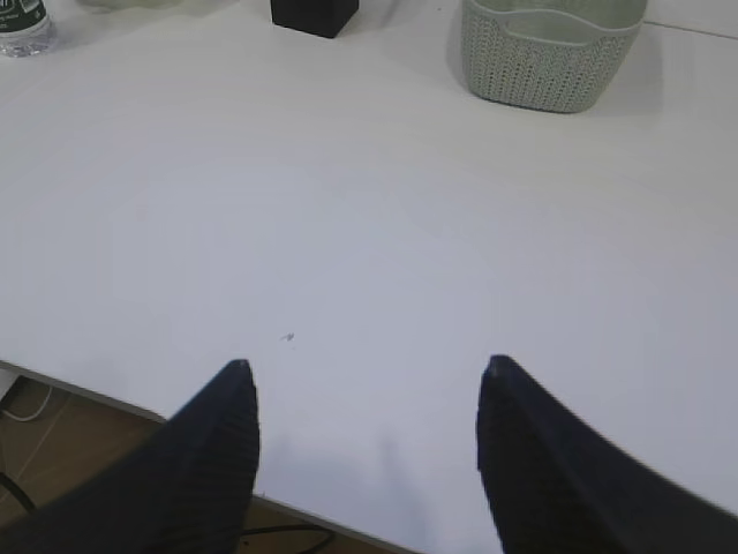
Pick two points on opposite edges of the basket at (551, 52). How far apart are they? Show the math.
Real size ≈ 13.7 cm
Edges: (461, 57), (625, 57)
Size in pixels = 625 − 461 = 164 px
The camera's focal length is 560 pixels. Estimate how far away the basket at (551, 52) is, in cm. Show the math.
Depth = focal length × real size / size in pixels = 560 × 13.7 / 164 = 46.8 cm
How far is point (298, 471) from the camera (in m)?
0.320
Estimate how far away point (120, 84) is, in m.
0.537
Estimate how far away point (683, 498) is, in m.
0.070
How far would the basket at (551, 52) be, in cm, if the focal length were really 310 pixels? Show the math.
Depth = focal length × real size / size in pixels = 310 × 13.7 / 164 = 25.9 cm
